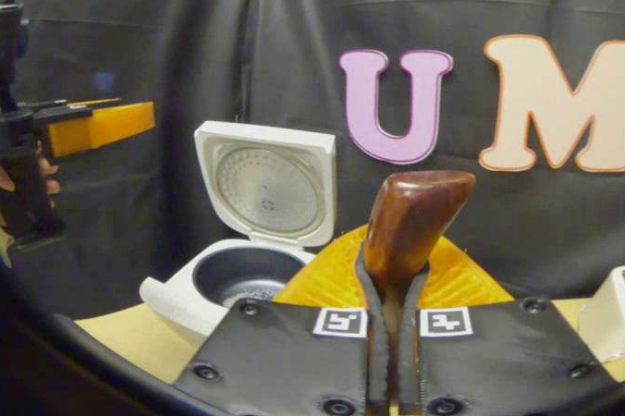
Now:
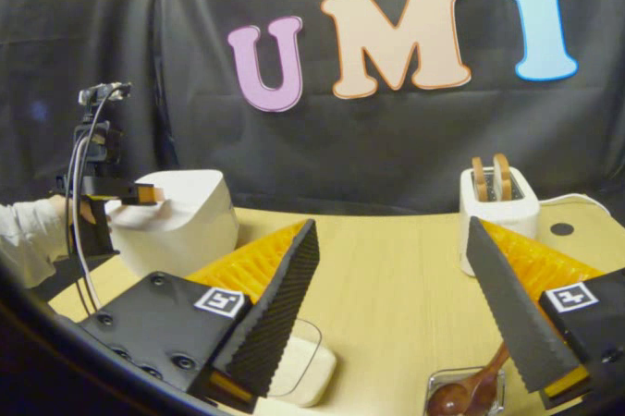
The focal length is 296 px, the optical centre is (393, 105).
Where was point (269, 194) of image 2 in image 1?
hidden
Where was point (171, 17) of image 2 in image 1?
[270, 19]
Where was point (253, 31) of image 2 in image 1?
[378, 59]
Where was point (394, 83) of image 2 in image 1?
[555, 160]
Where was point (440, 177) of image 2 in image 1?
[566, 262]
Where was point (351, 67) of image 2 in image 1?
[510, 134]
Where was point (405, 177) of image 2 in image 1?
[533, 265]
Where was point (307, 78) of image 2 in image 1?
[443, 132]
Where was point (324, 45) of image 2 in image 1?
[474, 97]
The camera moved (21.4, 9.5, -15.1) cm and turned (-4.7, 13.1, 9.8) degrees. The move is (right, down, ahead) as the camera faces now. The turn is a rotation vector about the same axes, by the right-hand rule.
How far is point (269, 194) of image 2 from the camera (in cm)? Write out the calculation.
Same point in image 1: hidden, so can't triangulate
Depth by eye ~ 82.1 cm
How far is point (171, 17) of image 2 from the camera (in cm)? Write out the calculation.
Same point in image 1: (270, 19)
Lens distortion: too large to triangulate
Depth by eye ~ 77.6 cm
